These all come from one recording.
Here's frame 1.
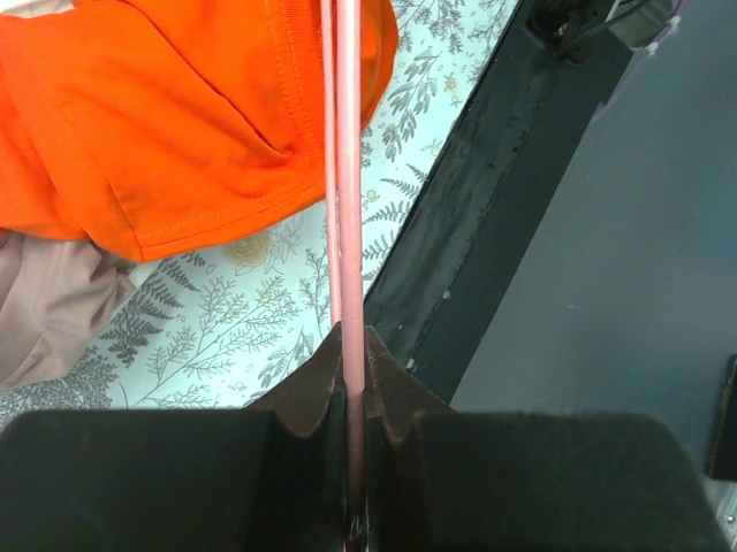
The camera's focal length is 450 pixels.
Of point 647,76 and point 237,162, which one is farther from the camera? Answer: point 647,76
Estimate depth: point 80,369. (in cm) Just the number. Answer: 35.2
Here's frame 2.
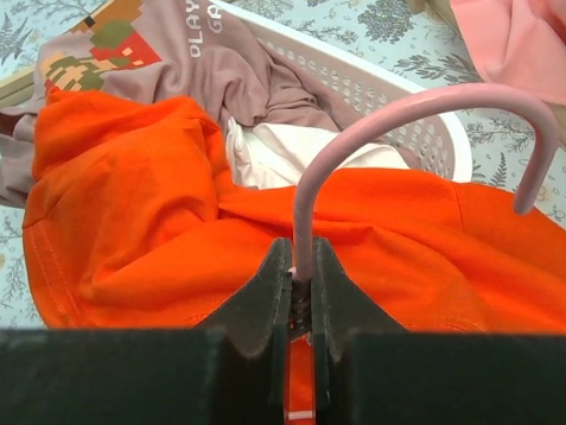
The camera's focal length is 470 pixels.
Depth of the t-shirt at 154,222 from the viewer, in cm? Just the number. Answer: 27.2
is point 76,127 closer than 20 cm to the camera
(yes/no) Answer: no
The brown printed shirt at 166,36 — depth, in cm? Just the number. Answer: 38.4
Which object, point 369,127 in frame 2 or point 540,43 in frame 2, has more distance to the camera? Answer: point 540,43 in frame 2
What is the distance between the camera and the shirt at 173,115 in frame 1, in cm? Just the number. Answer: 22.8
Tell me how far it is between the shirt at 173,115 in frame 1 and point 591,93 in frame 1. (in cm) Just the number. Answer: 40.6
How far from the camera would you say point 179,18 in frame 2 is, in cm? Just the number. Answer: 38.6
